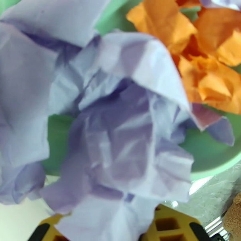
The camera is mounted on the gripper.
- In three-dimensional space, how far apart are the point at 223,184 and the point at 166,211? Roughly is fine.
- roughly 36 cm
- Compare the point at 36,214 with the point at 227,187: which one is closer to the camera?
- the point at 227,187
- Depth-wise, the point at 223,184 or the point at 166,211: which comes first?
- the point at 166,211
- From this vantage point, how far off is the point at 9,218? Roughly is fine.
- roughly 34 cm
- the depth at the point at 18,224? Roughly is fine.
- roughly 34 cm
- How far away from the viewer does the point at 192,200 sit? Roughly is fine.
- roughly 34 cm
